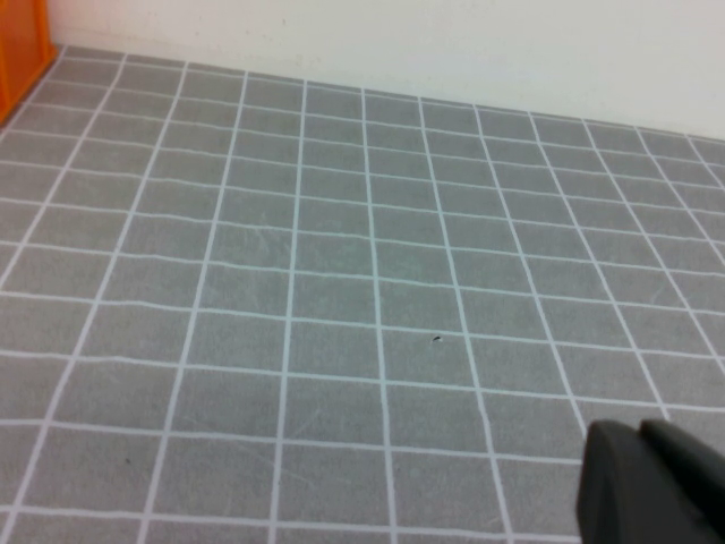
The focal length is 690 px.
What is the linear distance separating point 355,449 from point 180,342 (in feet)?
0.34

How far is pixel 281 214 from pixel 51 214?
0.447 ft

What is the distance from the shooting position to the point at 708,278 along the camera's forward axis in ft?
1.55

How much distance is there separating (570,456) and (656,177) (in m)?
0.32

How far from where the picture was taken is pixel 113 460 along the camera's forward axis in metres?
0.30

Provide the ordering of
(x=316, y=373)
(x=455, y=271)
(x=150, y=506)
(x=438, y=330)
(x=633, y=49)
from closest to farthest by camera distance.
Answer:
(x=150, y=506), (x=316, y=373), (x=438, y=330), (x=455, y=271), (x=633, y=49)

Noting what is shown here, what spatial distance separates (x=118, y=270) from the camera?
1.254ft

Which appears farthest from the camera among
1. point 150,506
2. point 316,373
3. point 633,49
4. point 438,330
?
point 633,49

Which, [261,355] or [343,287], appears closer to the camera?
[261,355]

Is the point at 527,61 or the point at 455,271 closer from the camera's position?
the point at 455,271

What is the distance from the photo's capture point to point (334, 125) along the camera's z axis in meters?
0.55

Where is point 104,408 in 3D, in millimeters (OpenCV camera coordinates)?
(-116, 55, 315)

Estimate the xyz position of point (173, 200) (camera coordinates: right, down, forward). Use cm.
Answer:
(-11.9, -5.5, 43.9)

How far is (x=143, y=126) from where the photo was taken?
49.6 centimetres

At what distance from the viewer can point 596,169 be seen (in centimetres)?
56.4

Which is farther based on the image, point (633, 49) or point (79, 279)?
point (633, 49)

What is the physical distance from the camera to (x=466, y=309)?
408 mm

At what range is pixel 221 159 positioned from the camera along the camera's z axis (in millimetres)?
482

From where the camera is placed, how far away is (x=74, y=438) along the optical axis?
0.30m

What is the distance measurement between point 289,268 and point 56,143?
18.9cm

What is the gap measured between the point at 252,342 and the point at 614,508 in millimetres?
281

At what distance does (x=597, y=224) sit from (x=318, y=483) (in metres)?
0.30

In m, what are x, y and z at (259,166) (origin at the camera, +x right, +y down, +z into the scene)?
(-0.071, -0.085, 0.485)
